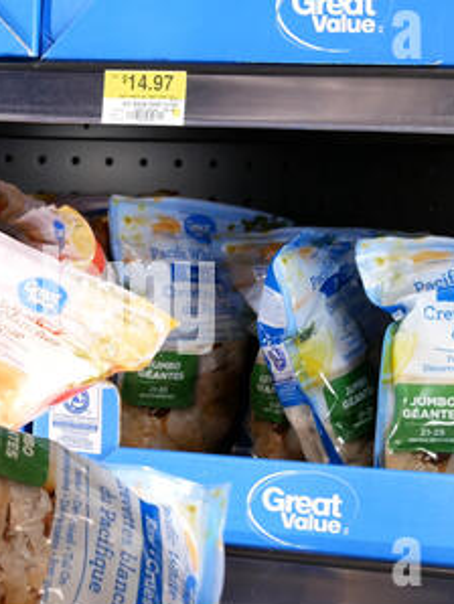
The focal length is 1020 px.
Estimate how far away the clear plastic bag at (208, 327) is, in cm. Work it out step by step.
Opposite edges: (197, 199), (197, 451)
Real size ≈ 34.5 cm
Size in pixels = 451 − 199 = 252 px
Distance = focal length × real size / size in pixels = 1020 × 34.5 / 252 = 139.6 cm
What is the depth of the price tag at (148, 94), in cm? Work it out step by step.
Opposite edges: (102, 97), (186, 98)
Real size ≈ 8.9 cm
Size in pixels = √((186 − 102)² + (98 − 97)²) = 84 px
Distance = focal length × real size / size in pixels = 1020 × 8.9 / 84 = 108.1 cm
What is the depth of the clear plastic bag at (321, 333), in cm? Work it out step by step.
Opposite edges: (336, 230), (315, 462)
Real size ≈ 29.3 cm
Size in pixels = √((336 − 315)² + (462 − 230)²) = 233 px
Distance = focal length × real size / size in pixels = 1020 × 29.3 / 233 = 128.3 cm
